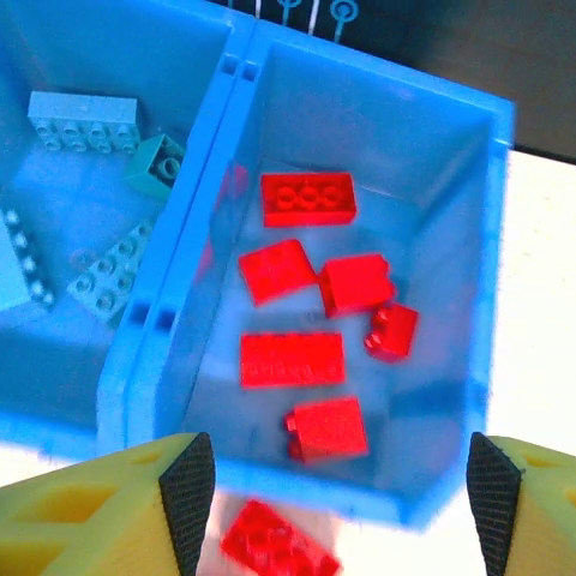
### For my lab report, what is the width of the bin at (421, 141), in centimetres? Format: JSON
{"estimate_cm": 15.0}

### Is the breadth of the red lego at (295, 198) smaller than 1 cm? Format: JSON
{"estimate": false}

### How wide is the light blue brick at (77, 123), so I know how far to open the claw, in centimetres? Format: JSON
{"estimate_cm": 3.6}

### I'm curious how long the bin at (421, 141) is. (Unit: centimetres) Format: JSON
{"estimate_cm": 24.1}

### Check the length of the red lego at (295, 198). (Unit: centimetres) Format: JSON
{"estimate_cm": 6.3}

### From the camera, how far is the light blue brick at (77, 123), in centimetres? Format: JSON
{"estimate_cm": 29.8}

